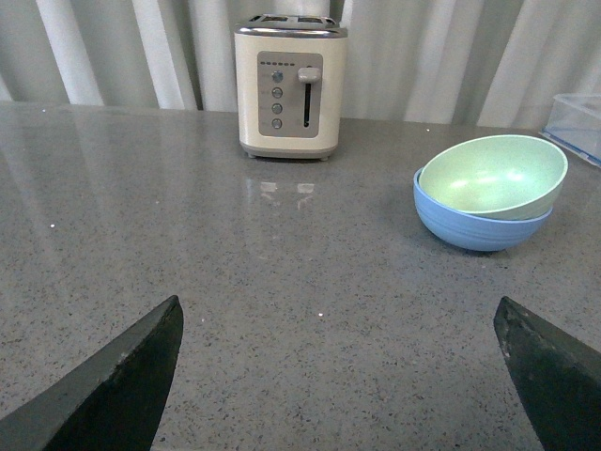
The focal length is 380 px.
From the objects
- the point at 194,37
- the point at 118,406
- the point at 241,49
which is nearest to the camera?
the point at 118,406

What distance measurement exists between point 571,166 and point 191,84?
72.3 centimetres

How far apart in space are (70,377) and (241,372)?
199 mm

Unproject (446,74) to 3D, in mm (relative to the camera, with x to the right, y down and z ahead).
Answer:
(283, -302, 719)

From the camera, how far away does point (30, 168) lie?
52.2 centimetres

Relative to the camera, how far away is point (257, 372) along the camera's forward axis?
255 mm

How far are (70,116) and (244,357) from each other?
2.322 feet

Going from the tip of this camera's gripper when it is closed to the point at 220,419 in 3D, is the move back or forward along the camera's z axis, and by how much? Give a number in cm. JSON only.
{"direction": "forward", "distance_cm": 12.4}

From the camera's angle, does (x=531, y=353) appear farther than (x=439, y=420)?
No

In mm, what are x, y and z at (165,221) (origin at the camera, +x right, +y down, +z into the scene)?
(-149, -11, 414)

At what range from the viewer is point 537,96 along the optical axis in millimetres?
755

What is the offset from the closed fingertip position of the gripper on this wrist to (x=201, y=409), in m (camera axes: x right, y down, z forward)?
(-0.070, 0.089, 0.129)

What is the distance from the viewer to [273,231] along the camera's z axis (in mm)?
406

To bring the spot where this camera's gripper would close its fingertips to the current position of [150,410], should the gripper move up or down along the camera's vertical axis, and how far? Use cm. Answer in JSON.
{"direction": "down", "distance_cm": 1.9}

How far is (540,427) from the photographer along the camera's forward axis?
8.4 centimetres

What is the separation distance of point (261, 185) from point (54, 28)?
562mm

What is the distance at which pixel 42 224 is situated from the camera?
1.315ft

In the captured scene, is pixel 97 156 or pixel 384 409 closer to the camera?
pixel 384 409

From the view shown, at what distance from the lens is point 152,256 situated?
1.176 feet

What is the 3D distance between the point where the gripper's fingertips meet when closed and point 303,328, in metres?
0.197

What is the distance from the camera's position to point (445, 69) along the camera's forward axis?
2.339ft

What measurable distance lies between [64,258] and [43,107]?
1.998ft

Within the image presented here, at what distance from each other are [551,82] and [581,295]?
584mm

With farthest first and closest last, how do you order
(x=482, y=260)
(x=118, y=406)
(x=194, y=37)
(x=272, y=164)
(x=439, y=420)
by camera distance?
1. (x=194, y=37)
2. (x=272, y=164)
3. (x=482, y=260)
4. (x=439, y=420)
5. (x=118, y=406)

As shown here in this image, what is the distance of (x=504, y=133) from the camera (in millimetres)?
746

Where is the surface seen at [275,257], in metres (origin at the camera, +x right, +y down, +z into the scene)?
(-0.024, 0.026, 0.366)

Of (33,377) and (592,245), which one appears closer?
(33,377)
